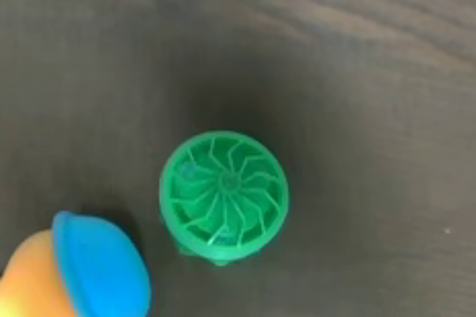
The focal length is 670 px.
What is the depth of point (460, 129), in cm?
31.7
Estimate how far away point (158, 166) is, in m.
0.287
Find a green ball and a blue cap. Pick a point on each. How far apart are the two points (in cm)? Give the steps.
Green ball: pixel (225, 195), depth ≈ 26.0 cm
Blue cap: pixel (103, 268), depth ≈ 23.0 cm
Offset across the image ≈ 4.9 cm
Depth offset = 26.0 - 23.0 = 3.0 cm
Straight-line distance = sqrt(offset across the image^2 + depth offset^2) = sqrt(4.9^2 + 3.0^2) = 5.7 cm
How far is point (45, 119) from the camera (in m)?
0.284
